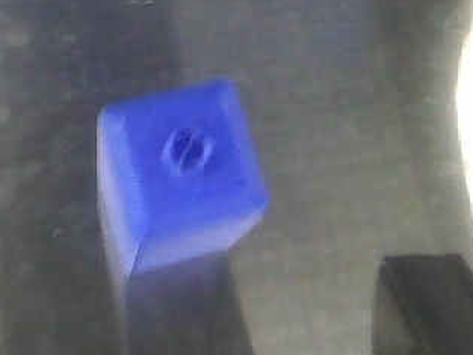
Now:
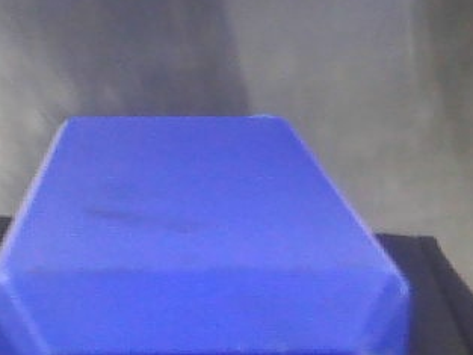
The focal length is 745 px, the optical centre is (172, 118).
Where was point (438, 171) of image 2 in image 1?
[390, 117]
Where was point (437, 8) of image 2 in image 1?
out of view
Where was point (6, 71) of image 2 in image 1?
out of view
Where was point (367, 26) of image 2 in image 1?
out of view
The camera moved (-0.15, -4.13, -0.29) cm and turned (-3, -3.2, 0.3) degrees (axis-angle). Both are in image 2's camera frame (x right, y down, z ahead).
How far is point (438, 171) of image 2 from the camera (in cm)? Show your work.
In image 1: (390, 117)
Lens distortion: small
Without the rotation = (390, 117) rotated by (3, 3.2, -0.3) degrees = (436, 76)
Parallax in y = 76 - 171 = -95 px
Pixels from centre = 76 - 118 = -42 px
Depth = (focal length * move down - pixels from centre * move ahead) / parallax = (745 * (-4.13) - (-42) * (-0.29)) / (-95) = (-3076.85 - 12.18) / (-95) = -3089.03 / (-95) = 32.5 cm
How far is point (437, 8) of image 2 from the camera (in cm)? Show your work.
In image 1: out of view, so can't triangulate
Depth ~ 35.3 cm
